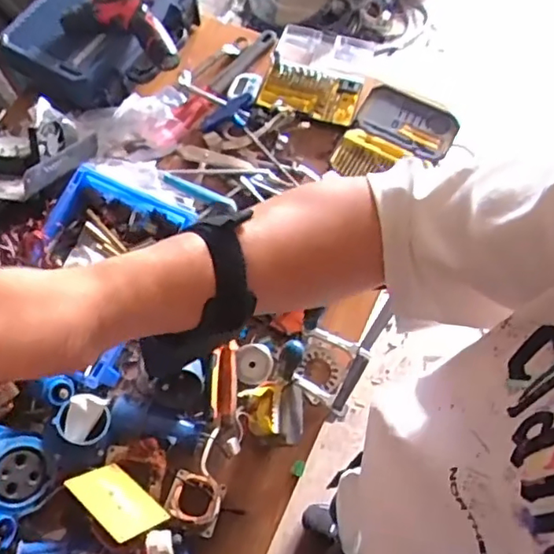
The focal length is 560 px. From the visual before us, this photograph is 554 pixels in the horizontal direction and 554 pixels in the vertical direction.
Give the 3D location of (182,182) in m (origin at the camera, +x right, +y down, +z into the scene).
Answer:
(-0.171, -0.171, 1.018)

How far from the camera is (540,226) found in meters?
0.32

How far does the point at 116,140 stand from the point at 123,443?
0.58m

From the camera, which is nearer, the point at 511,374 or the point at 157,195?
the point at 511,374

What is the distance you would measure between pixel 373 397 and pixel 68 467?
40.67 inches

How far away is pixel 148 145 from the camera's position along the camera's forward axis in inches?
42.63

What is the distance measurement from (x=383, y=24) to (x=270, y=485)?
7.699 feet

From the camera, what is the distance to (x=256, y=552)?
0.81m

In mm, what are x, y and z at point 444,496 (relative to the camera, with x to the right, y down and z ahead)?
(116, 152, 390)

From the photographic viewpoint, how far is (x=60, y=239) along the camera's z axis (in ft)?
3.06

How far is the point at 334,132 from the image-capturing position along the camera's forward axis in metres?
1.12

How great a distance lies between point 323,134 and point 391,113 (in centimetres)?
14.8

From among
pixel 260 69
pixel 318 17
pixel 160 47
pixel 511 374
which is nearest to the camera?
pixel 511 374

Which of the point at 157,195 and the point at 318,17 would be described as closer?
the point at 157,195

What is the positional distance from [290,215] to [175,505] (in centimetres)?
56.9

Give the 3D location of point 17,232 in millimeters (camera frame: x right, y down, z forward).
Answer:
(-400, -69, 876)

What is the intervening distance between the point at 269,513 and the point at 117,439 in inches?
9.68

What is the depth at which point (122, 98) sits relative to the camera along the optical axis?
1122mm

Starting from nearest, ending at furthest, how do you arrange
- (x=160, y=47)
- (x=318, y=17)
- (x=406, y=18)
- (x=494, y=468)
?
(x=494, y=468) < (x=160, y=47) < (x=318, y=17) < (x=406, y=18)

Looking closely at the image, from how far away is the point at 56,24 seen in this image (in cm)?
105.3

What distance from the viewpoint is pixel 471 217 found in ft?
1.17

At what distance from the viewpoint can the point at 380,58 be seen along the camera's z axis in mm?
2429

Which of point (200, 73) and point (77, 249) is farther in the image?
point (200, 73)
